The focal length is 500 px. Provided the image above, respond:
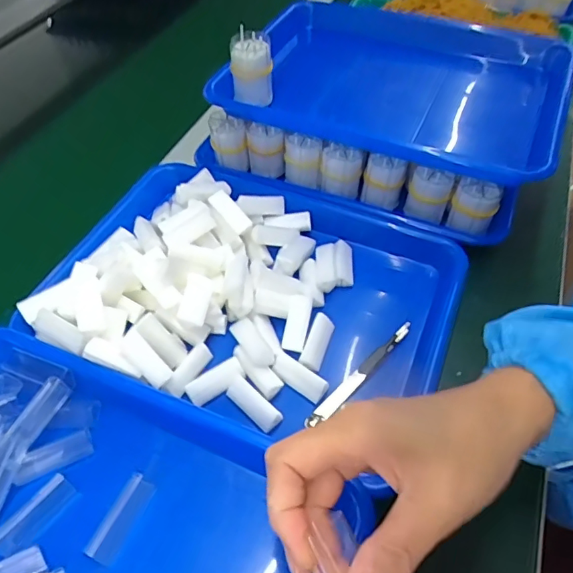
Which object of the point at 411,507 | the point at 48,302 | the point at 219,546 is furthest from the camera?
the point at 48,302

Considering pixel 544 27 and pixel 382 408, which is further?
pixel 544 27

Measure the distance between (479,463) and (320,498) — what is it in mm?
75

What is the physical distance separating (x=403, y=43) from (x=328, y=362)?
40.2cm

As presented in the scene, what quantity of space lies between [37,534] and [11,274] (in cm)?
87.8

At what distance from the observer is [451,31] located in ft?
1.876

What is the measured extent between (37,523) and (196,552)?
0.107 meters

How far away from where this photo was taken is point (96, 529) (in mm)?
325

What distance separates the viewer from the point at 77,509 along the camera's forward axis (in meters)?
0.334

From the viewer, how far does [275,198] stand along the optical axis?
48.2 cm

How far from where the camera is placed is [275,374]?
384 mm

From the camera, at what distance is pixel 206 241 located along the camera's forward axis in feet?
1.466

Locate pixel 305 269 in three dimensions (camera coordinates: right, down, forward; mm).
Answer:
(17, -15, 453)

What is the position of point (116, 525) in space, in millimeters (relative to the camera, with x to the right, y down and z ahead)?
(-111, 157, 326)

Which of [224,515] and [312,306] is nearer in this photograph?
[224,515]

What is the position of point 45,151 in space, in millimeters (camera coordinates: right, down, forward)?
(-540, -303, 1115)

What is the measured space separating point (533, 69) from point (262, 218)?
36.0cm

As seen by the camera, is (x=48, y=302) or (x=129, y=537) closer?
(x=129, y=537)

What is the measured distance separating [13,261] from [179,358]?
84.4cm

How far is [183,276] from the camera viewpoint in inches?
15.61

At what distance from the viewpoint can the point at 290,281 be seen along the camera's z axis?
0.427m

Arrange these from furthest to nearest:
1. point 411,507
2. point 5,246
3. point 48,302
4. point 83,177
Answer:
1. point 83,177
2. point 5,246
3. point 48,302
4. point 411,507

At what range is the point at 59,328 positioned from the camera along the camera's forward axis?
38.7 centimetres
